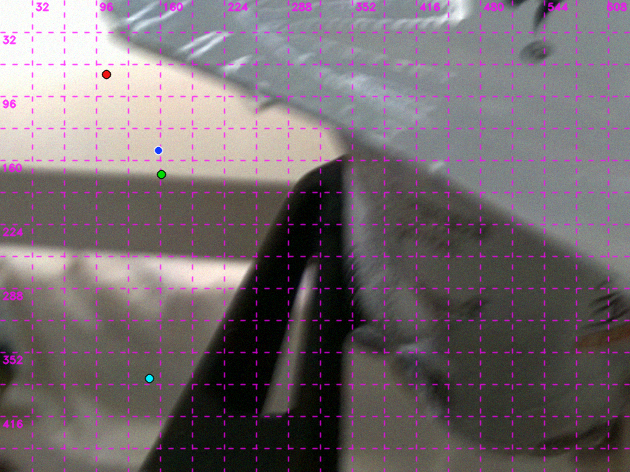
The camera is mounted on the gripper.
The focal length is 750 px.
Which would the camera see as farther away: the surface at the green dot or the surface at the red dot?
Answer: surface at the red dot
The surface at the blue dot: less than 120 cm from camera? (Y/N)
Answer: Y
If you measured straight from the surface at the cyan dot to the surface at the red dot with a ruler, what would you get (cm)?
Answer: 45.4
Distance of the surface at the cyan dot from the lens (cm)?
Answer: 97.4
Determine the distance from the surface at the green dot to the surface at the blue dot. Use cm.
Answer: 2.5
